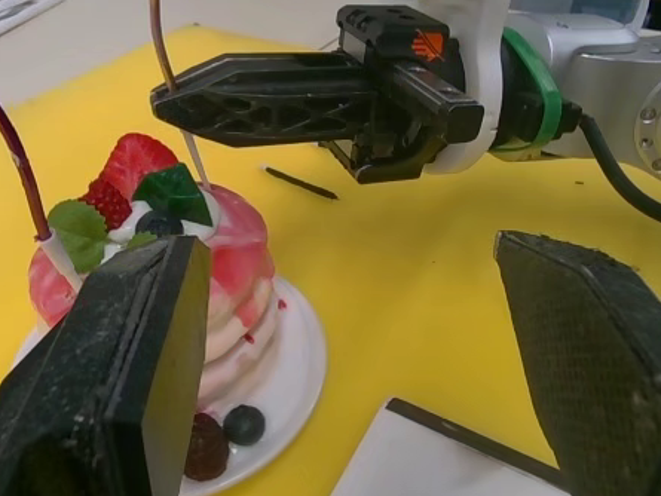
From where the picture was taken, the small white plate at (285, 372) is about 22.1 cm away.
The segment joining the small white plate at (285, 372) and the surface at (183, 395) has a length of 14.7 cm.
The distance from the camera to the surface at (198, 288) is 9.1 cm.
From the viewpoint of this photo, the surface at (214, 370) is 20.2 cm away.
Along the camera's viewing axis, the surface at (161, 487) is 6.5 cm out.
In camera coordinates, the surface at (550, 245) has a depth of 9.1 cm.
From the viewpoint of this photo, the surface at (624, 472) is 6.9 cm away.
